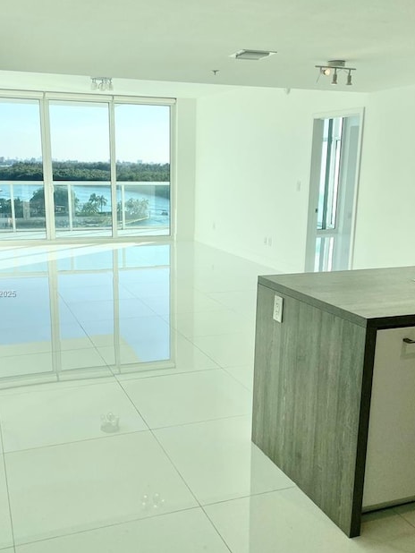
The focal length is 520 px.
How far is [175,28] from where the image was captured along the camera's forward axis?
10.5 feet

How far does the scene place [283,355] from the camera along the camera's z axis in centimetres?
248

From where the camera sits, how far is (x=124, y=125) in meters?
10.1

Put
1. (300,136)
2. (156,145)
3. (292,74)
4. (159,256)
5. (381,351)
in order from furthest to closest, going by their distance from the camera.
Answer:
(156,145) → (159,256) → (300,136) → (292,74) → (381,351)

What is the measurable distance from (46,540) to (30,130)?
350 inches

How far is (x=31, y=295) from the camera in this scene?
585cm

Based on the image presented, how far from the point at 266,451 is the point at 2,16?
9.24 feet

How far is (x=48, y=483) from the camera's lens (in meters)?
2.33

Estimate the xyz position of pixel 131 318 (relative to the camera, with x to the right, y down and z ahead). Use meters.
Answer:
(-0.75, 0.41, 5.07)

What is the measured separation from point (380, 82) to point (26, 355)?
4.18 meters

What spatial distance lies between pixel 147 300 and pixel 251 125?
12.6 ft

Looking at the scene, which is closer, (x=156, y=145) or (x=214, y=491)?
(x=214, y=491)

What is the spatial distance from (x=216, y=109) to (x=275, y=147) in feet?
7.14

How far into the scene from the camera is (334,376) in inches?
82.7

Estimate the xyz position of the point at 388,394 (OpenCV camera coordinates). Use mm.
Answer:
(695, 453, 2011)

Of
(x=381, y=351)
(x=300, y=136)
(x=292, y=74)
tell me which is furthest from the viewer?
(x=300, y=136)

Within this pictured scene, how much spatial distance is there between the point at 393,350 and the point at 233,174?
715cm

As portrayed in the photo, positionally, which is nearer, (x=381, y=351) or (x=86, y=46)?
(x=381, y=351)

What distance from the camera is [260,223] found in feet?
26.5

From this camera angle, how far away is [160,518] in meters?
2.11

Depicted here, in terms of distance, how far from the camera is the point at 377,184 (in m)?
5.84

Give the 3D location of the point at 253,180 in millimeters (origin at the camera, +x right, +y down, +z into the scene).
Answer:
(715, -1502, 8220)
